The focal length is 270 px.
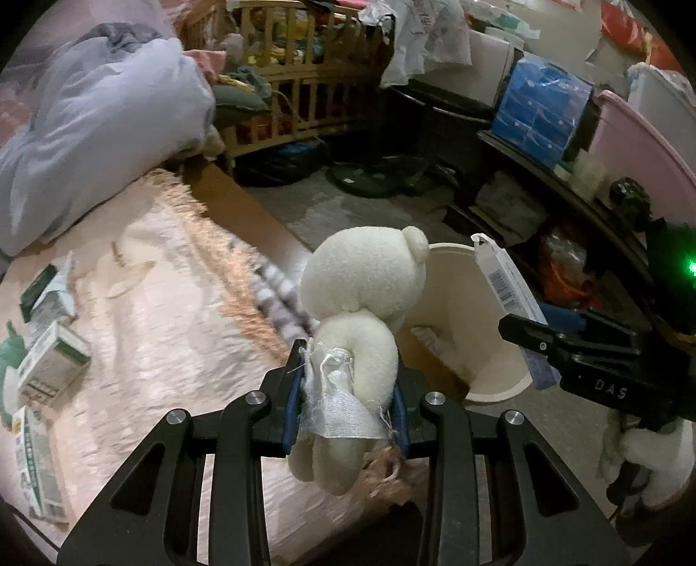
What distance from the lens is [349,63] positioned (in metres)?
0.859

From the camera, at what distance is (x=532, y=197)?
75.9 centimetres

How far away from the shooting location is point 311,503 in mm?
128

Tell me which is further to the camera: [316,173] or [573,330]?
[316,173]

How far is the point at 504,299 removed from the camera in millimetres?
155

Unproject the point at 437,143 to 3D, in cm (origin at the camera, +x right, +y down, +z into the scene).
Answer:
(46.8, -70.4, 115.3)

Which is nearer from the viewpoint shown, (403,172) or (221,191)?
(221,191)

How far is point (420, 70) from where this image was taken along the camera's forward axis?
73.6 centimetres

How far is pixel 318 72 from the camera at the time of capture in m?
0.821

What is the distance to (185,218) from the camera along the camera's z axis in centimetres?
25.3

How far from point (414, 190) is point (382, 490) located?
1216mm

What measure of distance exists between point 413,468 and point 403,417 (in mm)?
132

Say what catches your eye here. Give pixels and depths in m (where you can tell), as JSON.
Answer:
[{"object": "white teddy bear", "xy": [370, 292], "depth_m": 0.098}, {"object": "blue packet", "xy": [540, 113], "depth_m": 0.558}, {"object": "pink fringed bedspread", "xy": [165, 314], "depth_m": 0.194}, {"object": "lilac duvet", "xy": [100, 126]}, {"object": "wooden crib", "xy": [300, 87], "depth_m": 0.836}]

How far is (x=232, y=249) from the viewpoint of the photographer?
22.2 centimetres

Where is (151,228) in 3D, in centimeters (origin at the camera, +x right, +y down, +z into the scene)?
(-22.1, -6.3, 24.4)

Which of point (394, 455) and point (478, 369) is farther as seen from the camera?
point (478, 369)

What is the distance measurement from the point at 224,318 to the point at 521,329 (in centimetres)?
21.2

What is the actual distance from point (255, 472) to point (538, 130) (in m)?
1.009
